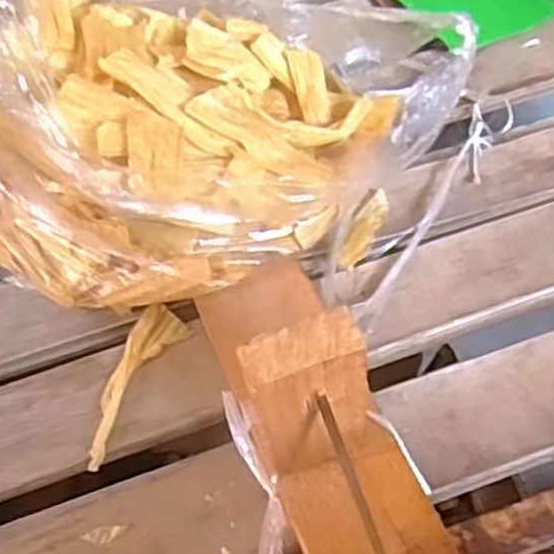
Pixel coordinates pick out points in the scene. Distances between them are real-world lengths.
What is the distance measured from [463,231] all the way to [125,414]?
21.7 centimetres

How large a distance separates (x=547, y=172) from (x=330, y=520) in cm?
25.5

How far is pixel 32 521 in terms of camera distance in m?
0.342

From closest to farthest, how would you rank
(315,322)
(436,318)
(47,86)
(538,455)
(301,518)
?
(315,322) → (47,86) → (301,518) → (538,455) → (436,318)

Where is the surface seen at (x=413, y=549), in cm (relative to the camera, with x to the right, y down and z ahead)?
(5.8, 11.6, 30.9)

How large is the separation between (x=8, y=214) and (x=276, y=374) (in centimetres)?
22.2

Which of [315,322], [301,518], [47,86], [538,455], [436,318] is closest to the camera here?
[315,322]

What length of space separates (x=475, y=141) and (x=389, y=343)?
5.93 inches

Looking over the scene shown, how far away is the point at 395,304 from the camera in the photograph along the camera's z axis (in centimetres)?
39.7

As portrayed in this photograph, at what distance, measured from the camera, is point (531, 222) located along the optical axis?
0.425 meters

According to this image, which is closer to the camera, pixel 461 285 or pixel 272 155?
pixel 272 155

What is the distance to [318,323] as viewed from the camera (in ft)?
0.831

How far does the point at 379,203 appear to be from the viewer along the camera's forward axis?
17.09 inches

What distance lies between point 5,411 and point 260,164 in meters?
0.185

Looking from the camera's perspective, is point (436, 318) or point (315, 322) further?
point (436, 318)

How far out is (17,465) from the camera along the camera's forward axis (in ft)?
1.170

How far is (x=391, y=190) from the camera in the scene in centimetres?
44.0

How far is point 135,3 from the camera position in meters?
0.431

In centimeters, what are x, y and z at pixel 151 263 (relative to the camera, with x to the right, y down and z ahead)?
(-6.4, -0.7, 37.0)

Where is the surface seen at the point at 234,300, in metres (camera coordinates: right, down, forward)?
(-0.022, 0.012, 0.373)

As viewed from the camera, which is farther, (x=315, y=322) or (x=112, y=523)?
(x=112, y=523)

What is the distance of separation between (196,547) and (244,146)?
191mm

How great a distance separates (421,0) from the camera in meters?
0.530
